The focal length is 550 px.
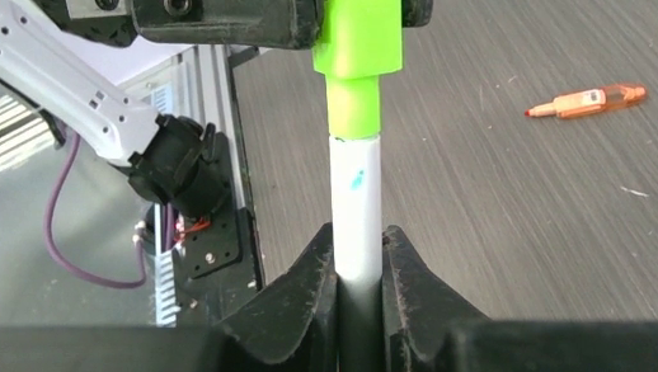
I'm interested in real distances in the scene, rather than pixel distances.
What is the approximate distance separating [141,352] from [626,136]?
0.562 meters

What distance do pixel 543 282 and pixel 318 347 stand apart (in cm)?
43.7

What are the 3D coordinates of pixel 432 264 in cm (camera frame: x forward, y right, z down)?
(53.0, 10.1, 7.6)

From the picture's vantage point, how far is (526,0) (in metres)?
0.644

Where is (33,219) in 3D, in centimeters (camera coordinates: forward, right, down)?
(82.7, -42.5, 4.7)

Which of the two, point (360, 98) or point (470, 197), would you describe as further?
point (470, 197)

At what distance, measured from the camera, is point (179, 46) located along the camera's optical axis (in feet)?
2.890

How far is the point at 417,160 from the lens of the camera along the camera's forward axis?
59.8 cm

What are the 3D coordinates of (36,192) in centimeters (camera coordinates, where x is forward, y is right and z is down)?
(85.6, -43.7, 0.9)

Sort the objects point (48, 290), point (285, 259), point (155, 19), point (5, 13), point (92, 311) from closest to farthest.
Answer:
point (155, 19) < point (5, 13) < point (285, 259) < point (92, 311) < point (48, 290)

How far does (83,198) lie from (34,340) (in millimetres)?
834

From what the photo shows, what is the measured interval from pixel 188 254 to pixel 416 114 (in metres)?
0.310

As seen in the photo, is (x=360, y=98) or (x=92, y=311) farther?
(x=92, y=311)

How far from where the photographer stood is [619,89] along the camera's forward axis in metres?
0.520

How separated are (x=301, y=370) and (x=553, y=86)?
570 millimetres

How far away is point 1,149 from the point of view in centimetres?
96.7

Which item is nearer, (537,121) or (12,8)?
(12,8)

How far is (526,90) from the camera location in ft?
1.904

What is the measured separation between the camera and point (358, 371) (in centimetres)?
11.2

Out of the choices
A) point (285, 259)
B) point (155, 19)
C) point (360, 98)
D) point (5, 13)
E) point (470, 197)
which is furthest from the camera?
point (285, 259)

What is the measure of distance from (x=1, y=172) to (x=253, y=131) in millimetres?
475

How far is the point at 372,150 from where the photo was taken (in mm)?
95

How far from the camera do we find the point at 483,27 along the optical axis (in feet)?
2.142
